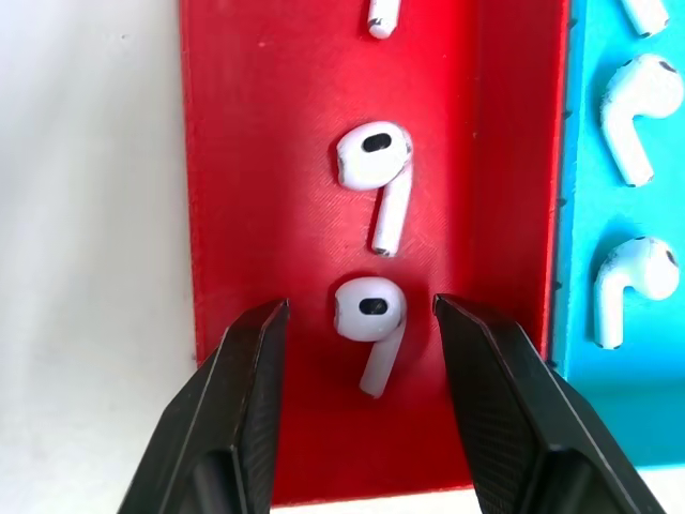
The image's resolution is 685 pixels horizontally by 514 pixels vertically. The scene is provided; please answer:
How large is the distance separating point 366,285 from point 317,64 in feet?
0.178

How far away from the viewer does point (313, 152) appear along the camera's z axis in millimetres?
102

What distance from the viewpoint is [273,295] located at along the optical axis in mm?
105

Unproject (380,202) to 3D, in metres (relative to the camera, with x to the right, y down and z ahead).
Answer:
(0.011, -0.013, 0.106)

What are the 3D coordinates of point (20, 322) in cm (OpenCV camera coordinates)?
(-7.6, 1.6, 10.0)

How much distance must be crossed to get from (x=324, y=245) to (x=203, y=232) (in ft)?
0.096

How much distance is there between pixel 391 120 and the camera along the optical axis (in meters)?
0.104

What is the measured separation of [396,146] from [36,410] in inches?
4.32

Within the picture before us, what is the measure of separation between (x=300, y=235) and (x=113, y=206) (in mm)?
46

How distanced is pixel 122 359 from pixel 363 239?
0.068 meters

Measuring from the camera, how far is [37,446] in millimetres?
104

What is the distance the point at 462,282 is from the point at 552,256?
0.027 m

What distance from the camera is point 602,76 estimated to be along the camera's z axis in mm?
112

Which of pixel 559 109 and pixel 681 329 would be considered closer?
pixel 559 109

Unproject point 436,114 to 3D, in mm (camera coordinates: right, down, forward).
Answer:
(25, -36, 106)

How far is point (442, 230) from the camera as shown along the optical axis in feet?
0.360

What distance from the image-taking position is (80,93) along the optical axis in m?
0.098

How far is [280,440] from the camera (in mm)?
86

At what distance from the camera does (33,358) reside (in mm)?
102

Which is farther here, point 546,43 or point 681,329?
point 681,329
